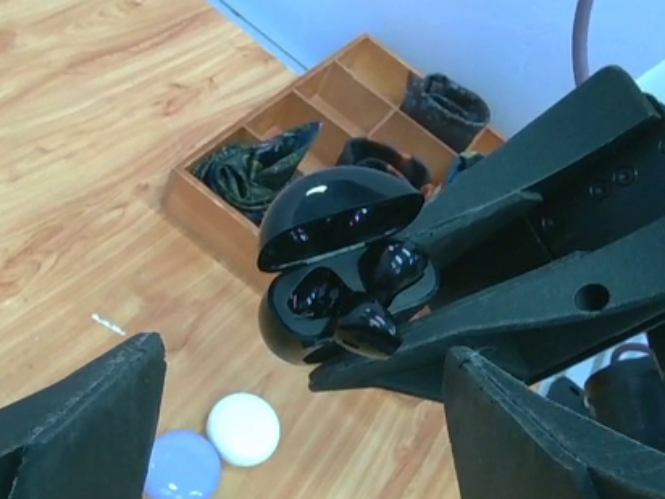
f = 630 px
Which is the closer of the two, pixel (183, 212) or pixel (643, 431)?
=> Pixel (643, 431)
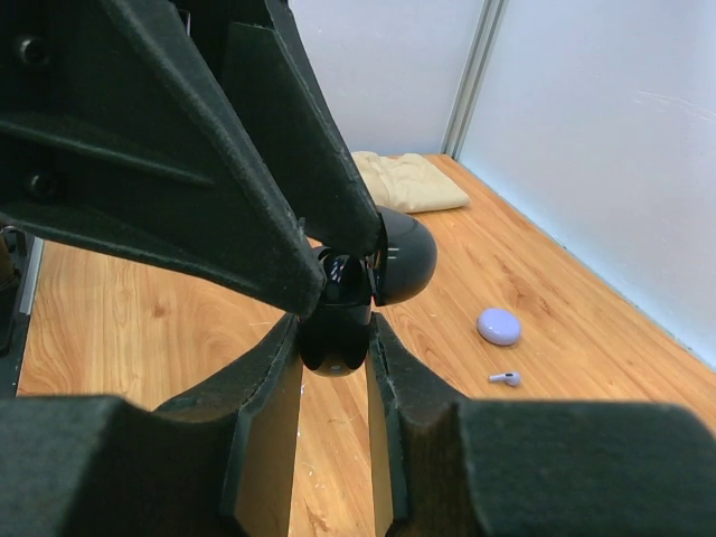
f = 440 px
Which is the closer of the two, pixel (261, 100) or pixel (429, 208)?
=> Pixel (261, 100)
